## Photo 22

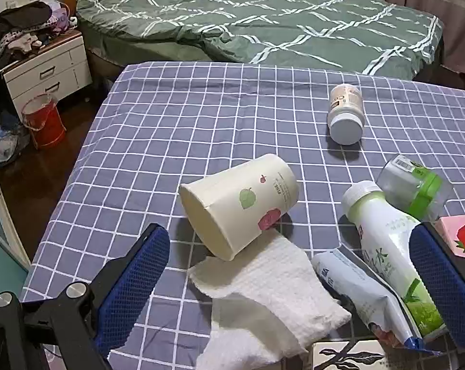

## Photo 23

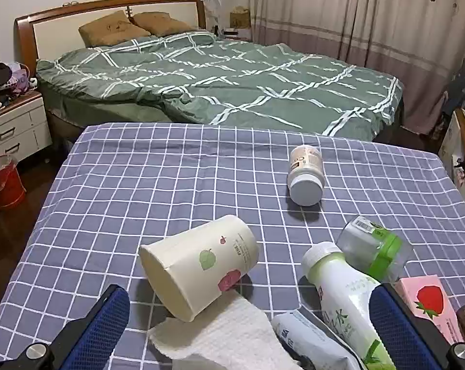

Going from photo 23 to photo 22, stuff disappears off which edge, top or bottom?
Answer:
top
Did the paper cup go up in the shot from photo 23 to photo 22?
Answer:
yes
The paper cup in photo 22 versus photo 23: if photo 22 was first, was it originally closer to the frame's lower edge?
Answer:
no
